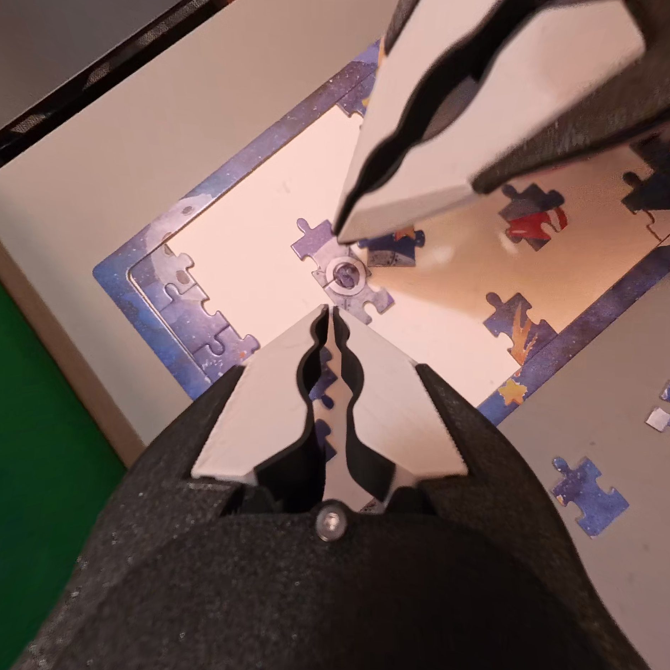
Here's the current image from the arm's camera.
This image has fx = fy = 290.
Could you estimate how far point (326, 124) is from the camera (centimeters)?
Roughly 17.4 cm.
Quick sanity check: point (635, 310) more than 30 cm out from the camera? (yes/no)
no
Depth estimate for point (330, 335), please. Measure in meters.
Looks like 0.159 m.
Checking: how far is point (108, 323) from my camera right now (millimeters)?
Approximately 165 mm.
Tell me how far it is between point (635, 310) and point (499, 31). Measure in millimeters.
I'd say 161 mm.
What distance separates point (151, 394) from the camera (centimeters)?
About 16.1 cm from the camera.
